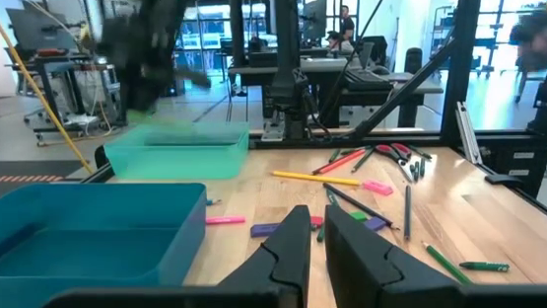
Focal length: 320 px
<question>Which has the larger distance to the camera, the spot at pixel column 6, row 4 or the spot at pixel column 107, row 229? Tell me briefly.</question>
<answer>the spot at pixel column 6, row 4</answer>
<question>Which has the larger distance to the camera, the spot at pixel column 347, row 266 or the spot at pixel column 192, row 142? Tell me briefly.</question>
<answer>the spot at pixel column 192, row 142</answer>
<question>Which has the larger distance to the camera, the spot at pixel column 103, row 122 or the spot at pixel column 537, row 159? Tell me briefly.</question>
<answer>the spot at pixel column 103, row 122</answer>
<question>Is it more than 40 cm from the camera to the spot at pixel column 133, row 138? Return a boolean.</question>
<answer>True</answer>
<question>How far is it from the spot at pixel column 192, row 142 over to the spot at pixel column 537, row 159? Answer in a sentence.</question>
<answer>They're about 82.5 cm apart.</answer>
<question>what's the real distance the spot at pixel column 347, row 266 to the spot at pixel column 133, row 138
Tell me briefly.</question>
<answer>Looks like 71.7 cm.</answer>
